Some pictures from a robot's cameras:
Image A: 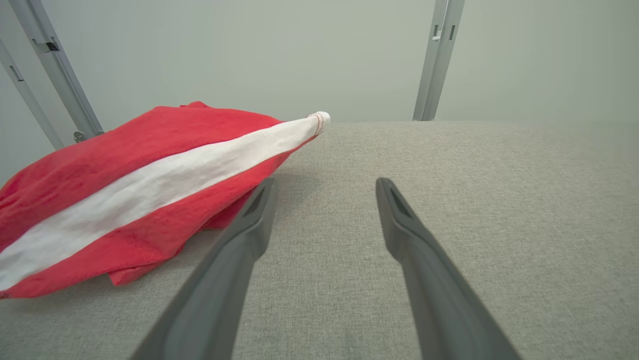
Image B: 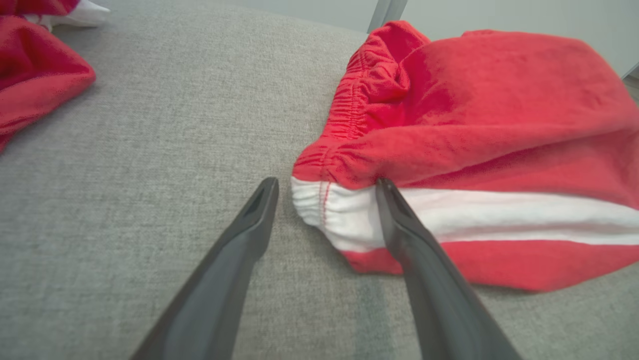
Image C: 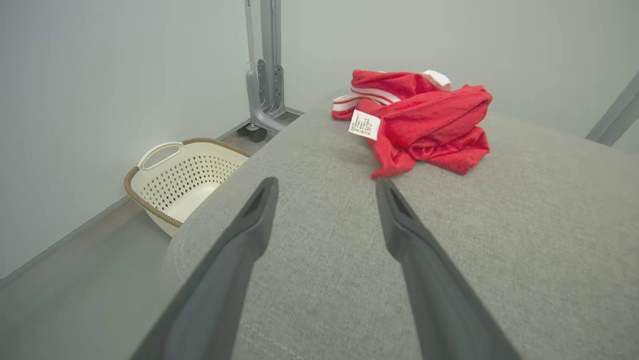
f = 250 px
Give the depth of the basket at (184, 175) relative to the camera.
664mm
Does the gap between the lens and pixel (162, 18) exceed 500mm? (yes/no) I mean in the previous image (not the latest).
no
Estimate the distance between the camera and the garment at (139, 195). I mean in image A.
170mm
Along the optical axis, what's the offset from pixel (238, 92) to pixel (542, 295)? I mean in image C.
-631mm
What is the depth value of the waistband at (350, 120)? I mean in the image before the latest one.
138mm
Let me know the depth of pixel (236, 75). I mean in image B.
165mm
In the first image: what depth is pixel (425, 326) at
61mm
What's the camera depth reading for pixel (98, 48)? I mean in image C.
423mm
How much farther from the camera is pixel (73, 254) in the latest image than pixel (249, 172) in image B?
413mm
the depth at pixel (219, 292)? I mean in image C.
61mm
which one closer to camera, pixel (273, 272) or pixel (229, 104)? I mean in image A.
pixel (273, 272)
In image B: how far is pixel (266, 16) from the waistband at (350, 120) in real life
191mm
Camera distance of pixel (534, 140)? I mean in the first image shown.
370mm
